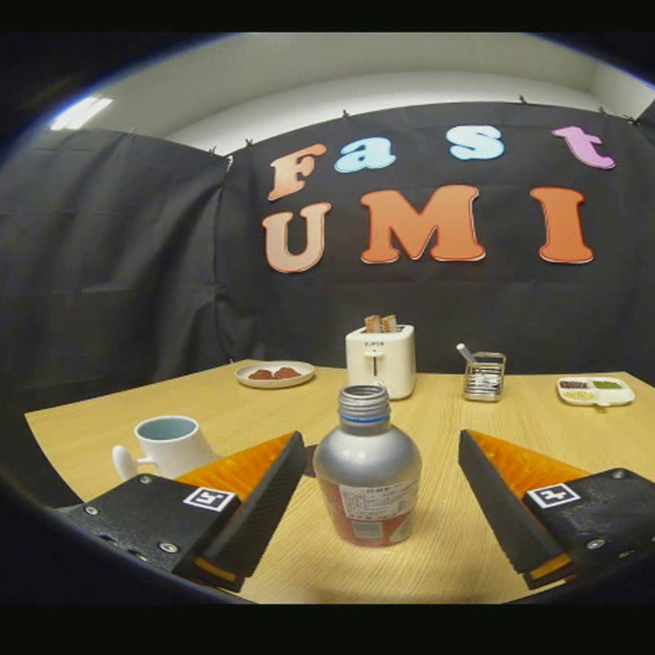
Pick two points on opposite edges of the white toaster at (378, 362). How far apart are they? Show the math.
Physical span ≈ 14.4 cm
Endpoints: (346, 363), (415, 361)
Span in the image = √((415 − 346)² + (363 − 361)²) = 69 px
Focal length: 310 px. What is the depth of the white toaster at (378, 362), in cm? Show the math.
Distance from the camera = focal length × physical span / span in the image = 310 × 14.4 / 69 = 64.7 cm
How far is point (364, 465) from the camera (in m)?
0.174
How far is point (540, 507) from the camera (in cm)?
6.8
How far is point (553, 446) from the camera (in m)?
0.358
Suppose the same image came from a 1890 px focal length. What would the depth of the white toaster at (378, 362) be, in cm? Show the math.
Distance from the camera = focal length × physical span / span in the image = 1890 × 14.4 / 69 = 394.4 cm
